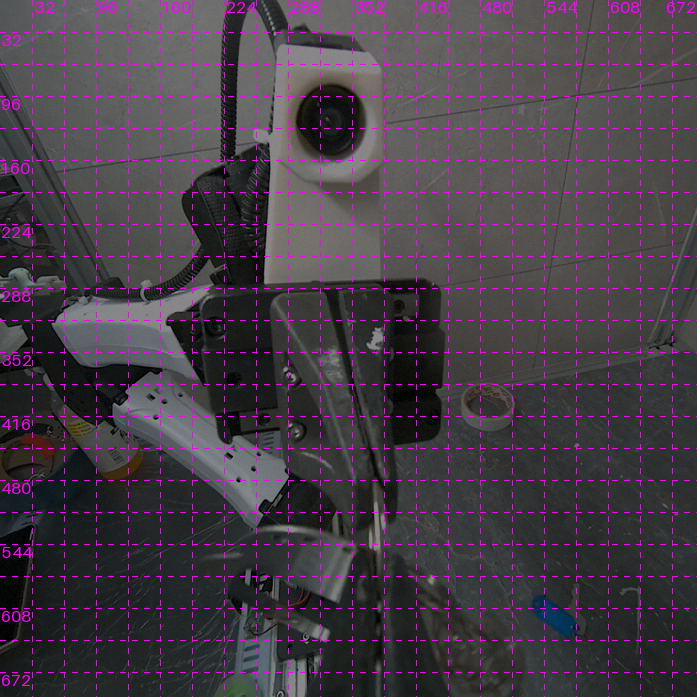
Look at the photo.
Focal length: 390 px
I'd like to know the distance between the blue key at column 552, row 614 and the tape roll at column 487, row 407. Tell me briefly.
My estimate is 314 mm.
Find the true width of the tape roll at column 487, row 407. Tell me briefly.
I'd estimate 94 mm.
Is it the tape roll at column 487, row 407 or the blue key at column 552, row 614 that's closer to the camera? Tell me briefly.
Looks like the blue key.
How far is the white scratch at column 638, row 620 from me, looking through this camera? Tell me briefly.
Somewhere near 433 mm.
